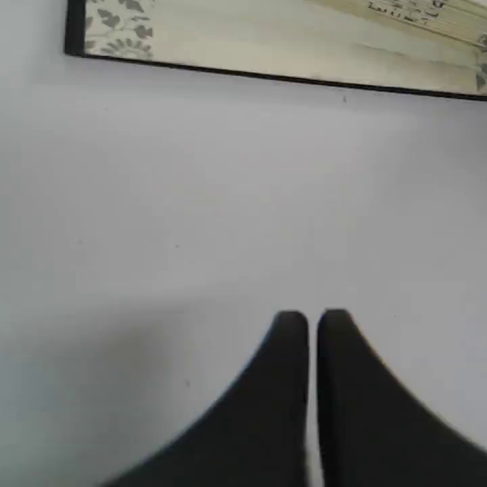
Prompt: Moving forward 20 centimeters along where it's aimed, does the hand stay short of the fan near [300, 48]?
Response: No.

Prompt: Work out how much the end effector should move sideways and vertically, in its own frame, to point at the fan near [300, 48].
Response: Left by 0.3 centimeters; up by 4.5 centimeters.

